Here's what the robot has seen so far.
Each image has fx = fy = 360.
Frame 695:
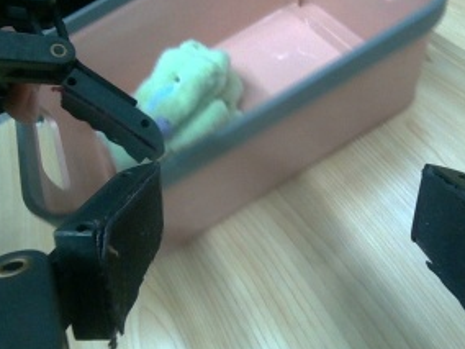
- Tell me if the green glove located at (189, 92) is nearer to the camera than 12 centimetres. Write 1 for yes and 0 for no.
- 0
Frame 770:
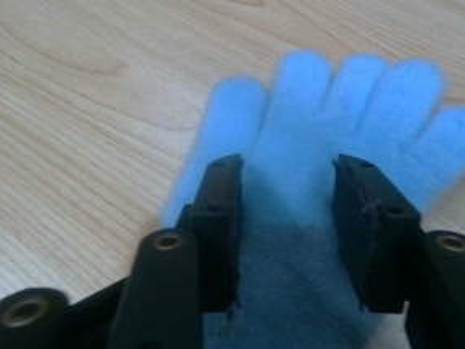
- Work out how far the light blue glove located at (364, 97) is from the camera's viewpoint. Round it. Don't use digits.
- Eleven centimetres
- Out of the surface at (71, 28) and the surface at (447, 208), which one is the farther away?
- The surface at (71, 28)
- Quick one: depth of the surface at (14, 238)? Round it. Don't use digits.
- Eleven centimetres
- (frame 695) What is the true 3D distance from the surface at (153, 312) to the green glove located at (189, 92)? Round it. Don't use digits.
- Fifteen centimetres
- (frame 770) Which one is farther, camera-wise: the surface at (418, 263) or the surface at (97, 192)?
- The surface at (97, 192)
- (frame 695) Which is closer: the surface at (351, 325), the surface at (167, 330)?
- The surface at (351, 325)
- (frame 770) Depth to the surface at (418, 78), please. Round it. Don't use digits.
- Eleven centimetres
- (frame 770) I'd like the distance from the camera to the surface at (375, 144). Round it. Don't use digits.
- Ten centimetres
